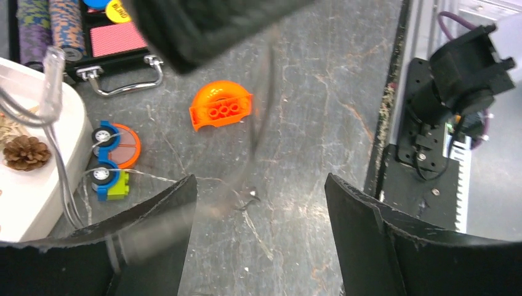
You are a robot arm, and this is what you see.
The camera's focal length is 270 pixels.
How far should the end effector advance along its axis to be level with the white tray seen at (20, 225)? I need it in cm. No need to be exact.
The white tray seen at (20, 225) is 3 cm ahead.
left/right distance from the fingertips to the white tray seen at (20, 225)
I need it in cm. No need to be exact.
Estimate: 25 cm left.
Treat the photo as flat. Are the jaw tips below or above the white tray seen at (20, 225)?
In the photo, the jaw tips are above the white tray seen at (20, 225).
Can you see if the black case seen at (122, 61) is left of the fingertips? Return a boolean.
True
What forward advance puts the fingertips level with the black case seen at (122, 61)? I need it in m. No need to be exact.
0.27 m.
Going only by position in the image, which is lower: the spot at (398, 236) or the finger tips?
The spot at (398, 236) is lower in the image.
